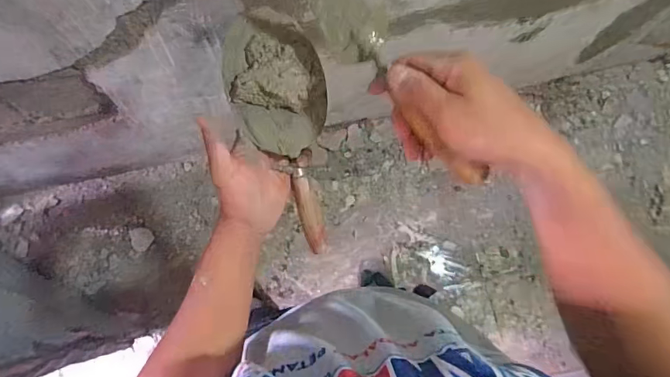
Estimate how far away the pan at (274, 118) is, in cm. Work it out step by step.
Endpoints: (245, 12), (323, 248)
Actual size ≈ 27.6 cm
Size in pixels = √((323 − 245)² + (248 − 12)²) = 249 px
Focal length ≈ 430 px
Depth = focal length × actual size ÷ size in pixels = 430 × 27.6 ÷ 249 = 47.7 cm
